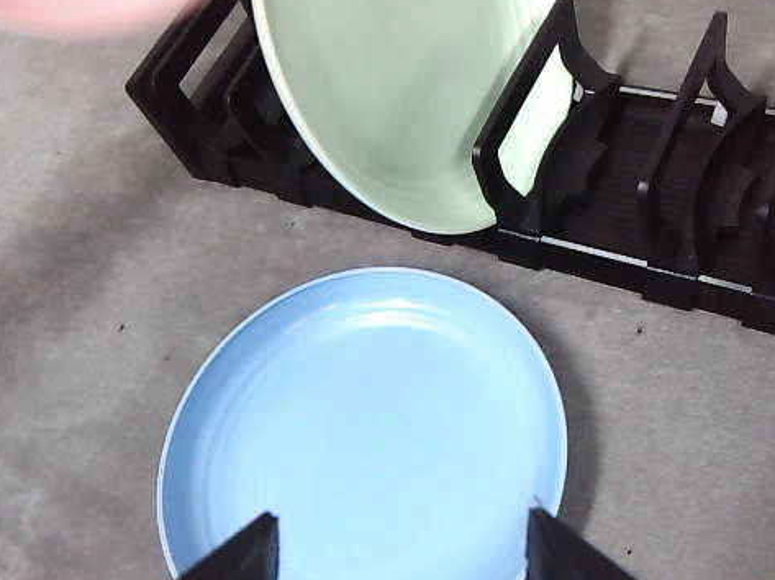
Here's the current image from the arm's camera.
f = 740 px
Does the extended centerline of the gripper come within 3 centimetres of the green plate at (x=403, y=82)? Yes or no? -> no
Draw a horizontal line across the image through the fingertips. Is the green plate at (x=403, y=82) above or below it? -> above
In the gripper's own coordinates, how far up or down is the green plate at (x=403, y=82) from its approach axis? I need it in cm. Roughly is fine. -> 7 centimetres up
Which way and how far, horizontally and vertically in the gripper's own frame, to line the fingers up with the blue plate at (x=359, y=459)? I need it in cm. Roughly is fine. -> 2 centimetres left, then 11 centimetres down
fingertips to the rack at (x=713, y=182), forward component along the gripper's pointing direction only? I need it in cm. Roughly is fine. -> around 26 centimetres
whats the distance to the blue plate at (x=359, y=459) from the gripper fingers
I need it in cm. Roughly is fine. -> around 24 centimetres
